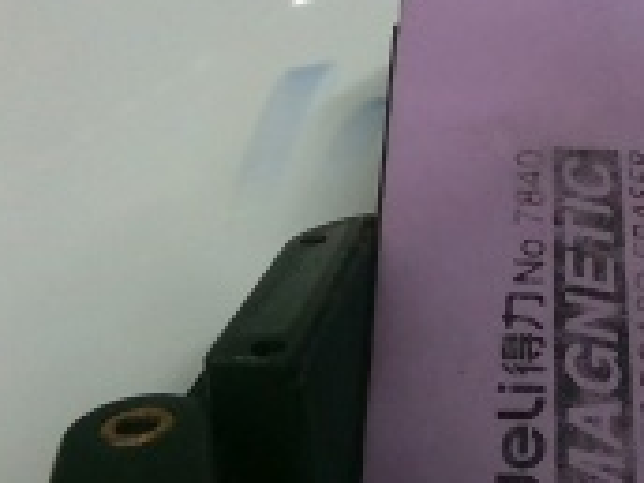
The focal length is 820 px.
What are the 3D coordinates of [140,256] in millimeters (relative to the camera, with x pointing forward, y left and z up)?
(143, 29, -3)

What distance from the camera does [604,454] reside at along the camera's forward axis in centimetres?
7.5

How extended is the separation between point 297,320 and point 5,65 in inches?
4.46

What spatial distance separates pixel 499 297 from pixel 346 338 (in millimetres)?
17

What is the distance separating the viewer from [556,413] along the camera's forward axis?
0.078 meters

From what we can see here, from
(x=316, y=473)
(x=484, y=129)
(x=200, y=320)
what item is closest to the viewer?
(x=316, y=473)

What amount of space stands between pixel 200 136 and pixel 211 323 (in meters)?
0.035

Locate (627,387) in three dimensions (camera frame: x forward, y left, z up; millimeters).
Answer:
(78, -31, -15)

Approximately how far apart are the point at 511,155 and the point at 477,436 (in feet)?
0.105

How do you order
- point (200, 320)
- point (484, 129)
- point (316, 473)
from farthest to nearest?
point (200, 320) > point (484, 129) > point (316, 473)

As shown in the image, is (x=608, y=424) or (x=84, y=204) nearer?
(x=608, y=424)

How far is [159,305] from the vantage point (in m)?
0.138

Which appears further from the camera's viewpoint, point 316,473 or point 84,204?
point 84,204

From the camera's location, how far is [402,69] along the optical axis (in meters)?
0.099

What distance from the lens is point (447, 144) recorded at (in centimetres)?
9.3

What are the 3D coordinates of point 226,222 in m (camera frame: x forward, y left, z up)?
(0.142, 0.015, 0.003)

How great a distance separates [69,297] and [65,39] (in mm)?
53

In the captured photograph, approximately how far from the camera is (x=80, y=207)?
5.88 inches

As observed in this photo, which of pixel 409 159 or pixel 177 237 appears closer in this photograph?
pixel 409 159

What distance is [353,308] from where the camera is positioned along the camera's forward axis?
83 millimetres

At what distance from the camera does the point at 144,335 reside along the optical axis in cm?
13.6

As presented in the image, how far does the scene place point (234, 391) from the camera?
7.1 centimetres

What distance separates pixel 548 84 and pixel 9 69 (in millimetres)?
110
